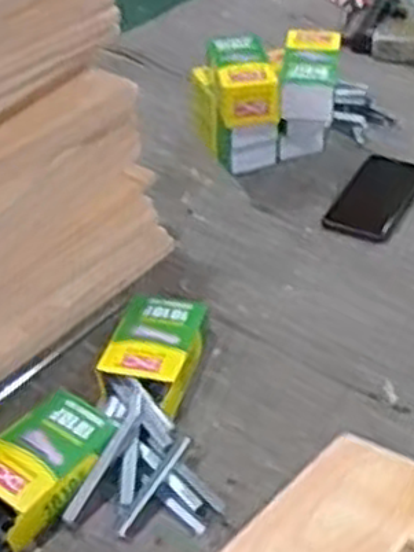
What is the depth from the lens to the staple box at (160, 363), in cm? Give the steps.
Edge pixels: (202, 302), (166, 415)
Physical span across the line of sight ≈ 11.1 cm
Span in the image = √((202 - 166)² + (415 - 302)²) = 119 px
Focal length ≈ 930 px
Depth = focal length · physical span / span in the image = 930 · 11.1 / 119 = 86.7 cm
